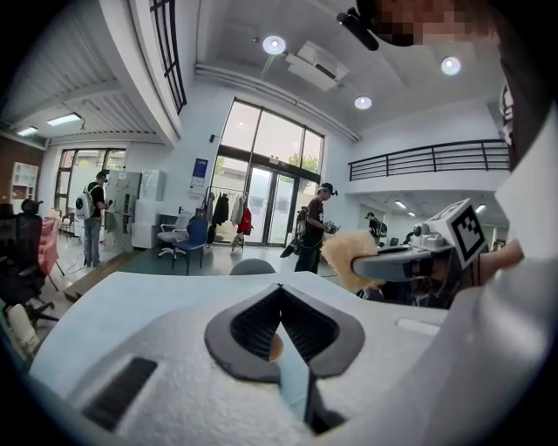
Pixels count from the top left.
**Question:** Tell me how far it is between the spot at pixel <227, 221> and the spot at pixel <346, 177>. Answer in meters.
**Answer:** ~4.638 m

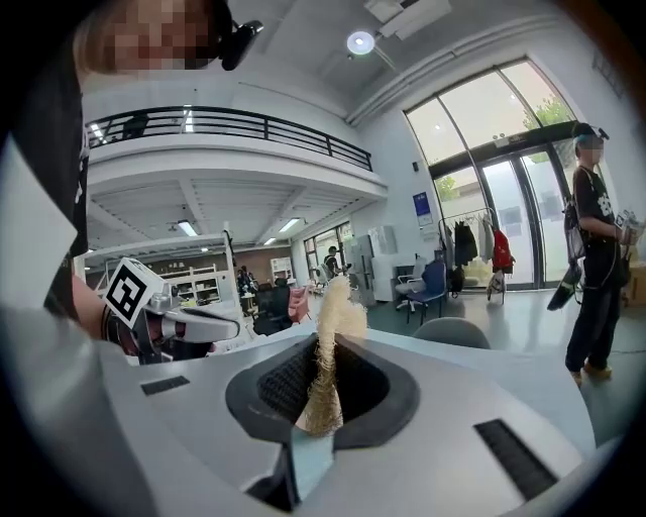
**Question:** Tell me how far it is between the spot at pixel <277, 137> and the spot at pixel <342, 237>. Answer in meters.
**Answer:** ~3.275 m

